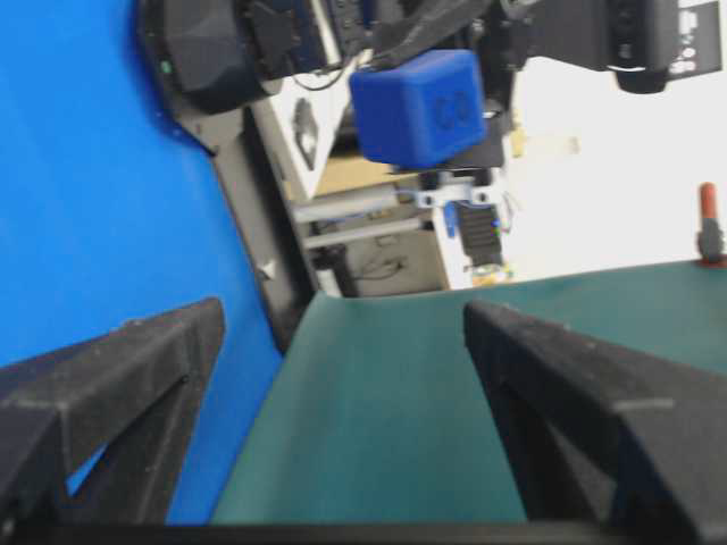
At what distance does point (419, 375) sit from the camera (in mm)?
780

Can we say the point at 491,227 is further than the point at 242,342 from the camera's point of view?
Yes

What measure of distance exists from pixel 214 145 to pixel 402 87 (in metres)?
0.469

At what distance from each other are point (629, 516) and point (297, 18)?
651 mm

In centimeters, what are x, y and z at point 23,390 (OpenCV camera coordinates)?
(-4.3, 1.4, 9.5)

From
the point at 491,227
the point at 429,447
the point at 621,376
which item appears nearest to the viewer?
the point at 621,376

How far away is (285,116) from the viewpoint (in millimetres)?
1100

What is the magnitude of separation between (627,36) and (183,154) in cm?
43.2

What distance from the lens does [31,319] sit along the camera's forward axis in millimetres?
487

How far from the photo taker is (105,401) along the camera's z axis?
97mm

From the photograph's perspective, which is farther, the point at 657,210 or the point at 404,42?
the point at 657,210

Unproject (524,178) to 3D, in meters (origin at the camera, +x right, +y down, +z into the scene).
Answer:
(0.545, -0.340, 2.424)

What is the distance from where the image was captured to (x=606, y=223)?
7.995ft

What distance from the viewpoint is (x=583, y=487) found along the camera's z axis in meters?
0.119

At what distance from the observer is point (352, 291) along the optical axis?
2.637m

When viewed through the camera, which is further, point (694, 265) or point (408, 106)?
point (694, 265)

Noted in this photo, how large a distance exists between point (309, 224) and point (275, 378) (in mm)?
1776

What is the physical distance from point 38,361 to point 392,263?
276.6cm

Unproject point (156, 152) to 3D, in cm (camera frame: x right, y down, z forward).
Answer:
(-17.9, -11.5, 65.6)

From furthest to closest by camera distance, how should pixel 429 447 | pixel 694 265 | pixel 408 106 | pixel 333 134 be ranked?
pixel 333 134
pixel 694 265
pixel 429 447
pixel 408 106

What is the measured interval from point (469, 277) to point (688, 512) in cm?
223.5

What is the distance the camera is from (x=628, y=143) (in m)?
2.346

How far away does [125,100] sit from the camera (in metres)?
0.623
